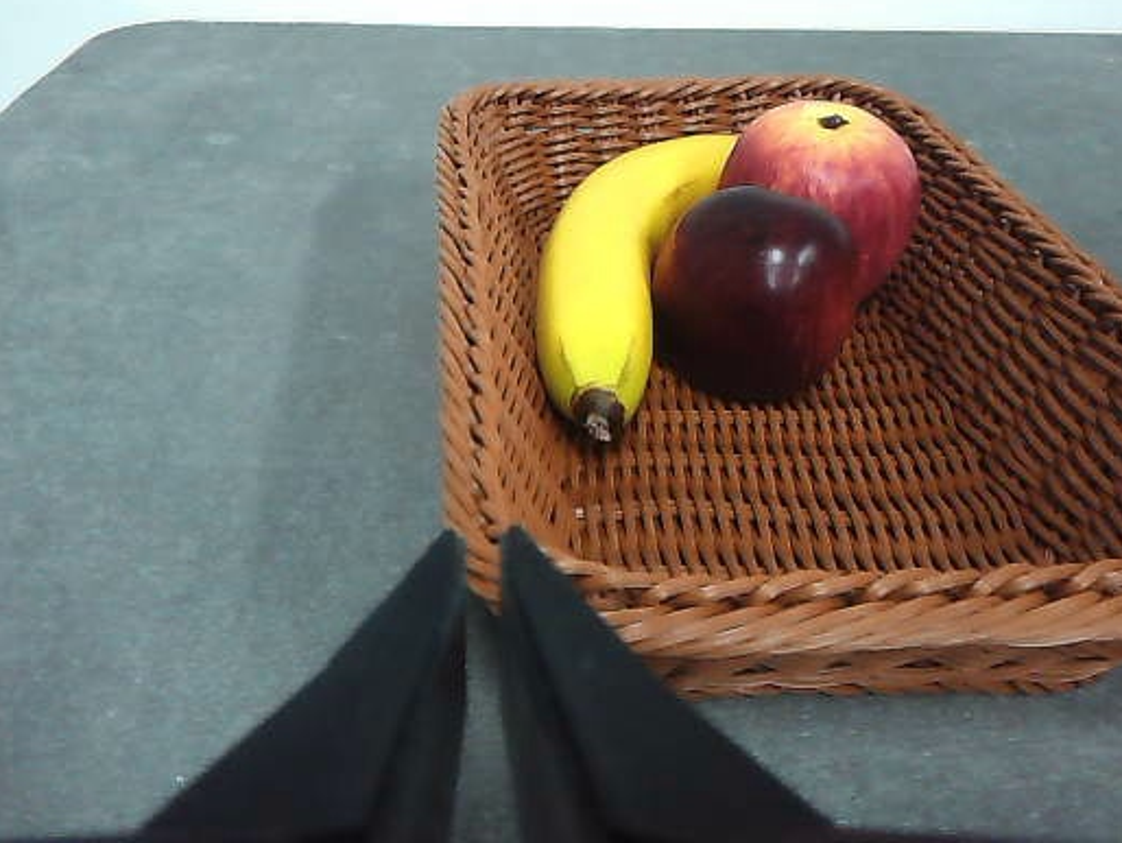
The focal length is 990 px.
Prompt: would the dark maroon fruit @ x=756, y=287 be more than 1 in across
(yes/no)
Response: yes

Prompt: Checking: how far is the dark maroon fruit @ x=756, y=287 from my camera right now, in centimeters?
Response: 29.5 cm

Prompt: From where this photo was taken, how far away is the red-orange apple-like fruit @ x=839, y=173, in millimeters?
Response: 331 mm

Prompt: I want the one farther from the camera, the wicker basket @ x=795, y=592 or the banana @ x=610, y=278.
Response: the banana

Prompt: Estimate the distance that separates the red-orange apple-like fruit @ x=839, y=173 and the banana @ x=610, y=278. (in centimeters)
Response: 8.7 cm

